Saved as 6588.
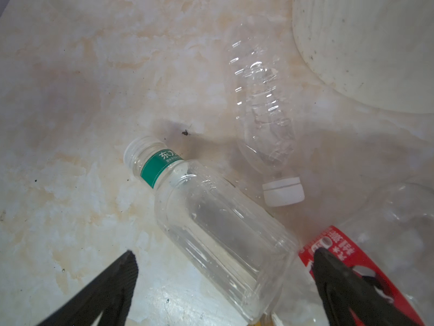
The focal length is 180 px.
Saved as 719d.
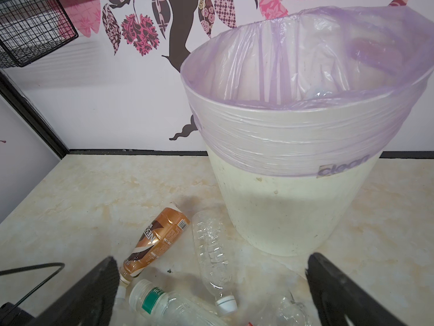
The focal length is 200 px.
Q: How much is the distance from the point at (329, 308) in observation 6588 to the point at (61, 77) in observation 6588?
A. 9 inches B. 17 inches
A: B.
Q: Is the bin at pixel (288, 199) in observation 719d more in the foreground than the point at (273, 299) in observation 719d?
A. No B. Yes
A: B.
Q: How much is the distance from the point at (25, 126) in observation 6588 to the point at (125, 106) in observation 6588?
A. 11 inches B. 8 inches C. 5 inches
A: B.
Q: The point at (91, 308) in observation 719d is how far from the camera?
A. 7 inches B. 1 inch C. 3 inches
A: C.
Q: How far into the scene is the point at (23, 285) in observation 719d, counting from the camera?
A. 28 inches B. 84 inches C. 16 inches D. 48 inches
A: C.
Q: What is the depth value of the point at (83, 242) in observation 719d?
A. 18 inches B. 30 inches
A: A.
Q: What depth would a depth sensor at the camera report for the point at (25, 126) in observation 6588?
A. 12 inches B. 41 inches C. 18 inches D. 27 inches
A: A.
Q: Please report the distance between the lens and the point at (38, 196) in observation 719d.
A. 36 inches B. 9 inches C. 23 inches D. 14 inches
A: C.
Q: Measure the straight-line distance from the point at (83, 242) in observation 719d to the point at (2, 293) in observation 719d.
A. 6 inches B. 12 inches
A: A.
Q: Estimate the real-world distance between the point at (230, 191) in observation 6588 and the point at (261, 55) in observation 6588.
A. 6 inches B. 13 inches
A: A.
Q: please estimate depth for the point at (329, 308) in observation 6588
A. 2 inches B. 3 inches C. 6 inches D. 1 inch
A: B.
